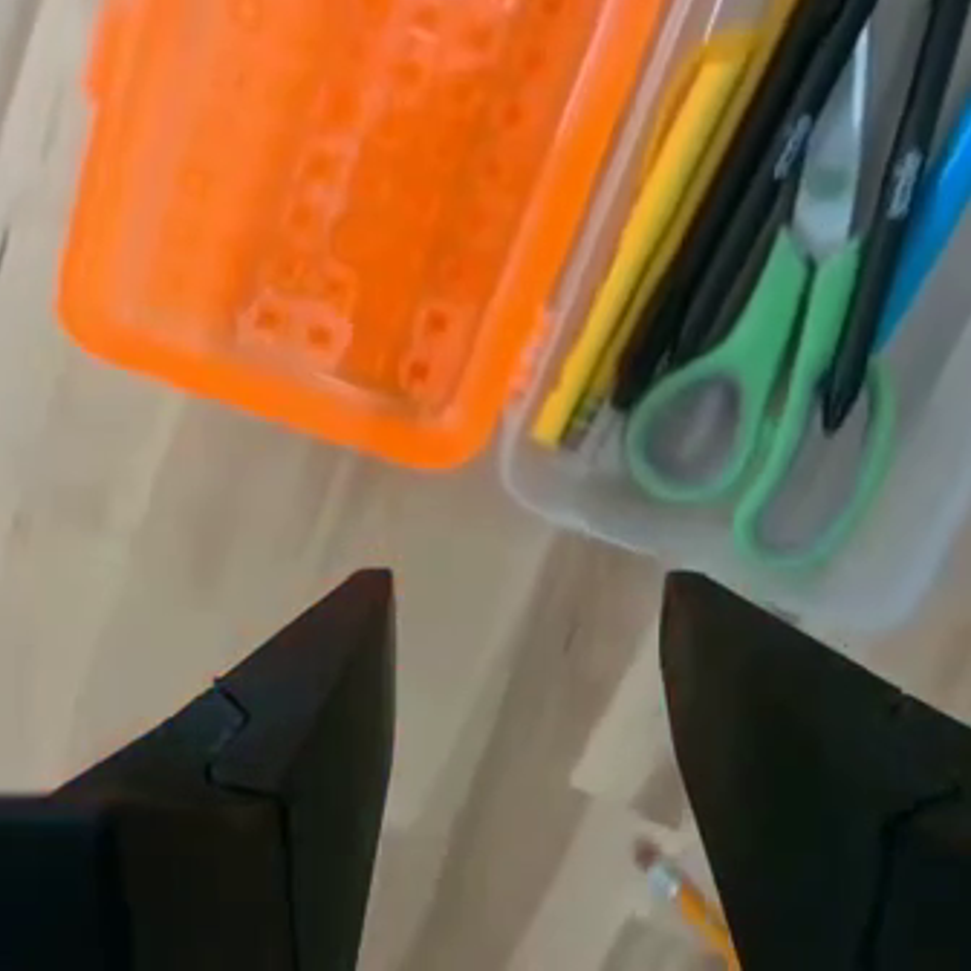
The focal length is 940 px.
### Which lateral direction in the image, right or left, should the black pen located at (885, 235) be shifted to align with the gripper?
left

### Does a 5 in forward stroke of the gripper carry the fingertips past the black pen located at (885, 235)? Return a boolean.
false

